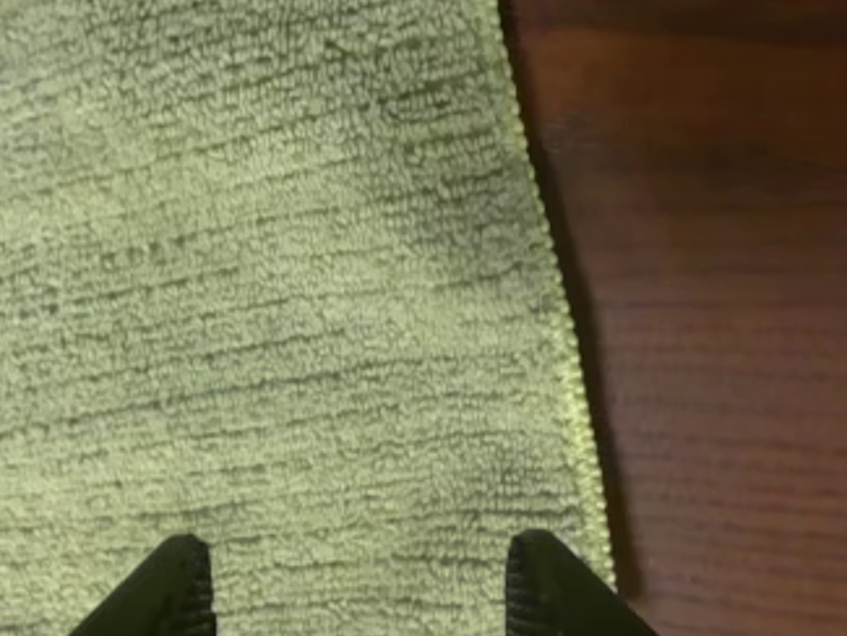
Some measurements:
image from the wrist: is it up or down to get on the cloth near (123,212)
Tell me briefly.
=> That's a move up.
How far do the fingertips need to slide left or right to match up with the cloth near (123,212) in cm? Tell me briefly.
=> Roughly 4.2 cm left.
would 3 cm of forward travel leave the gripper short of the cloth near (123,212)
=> Yes
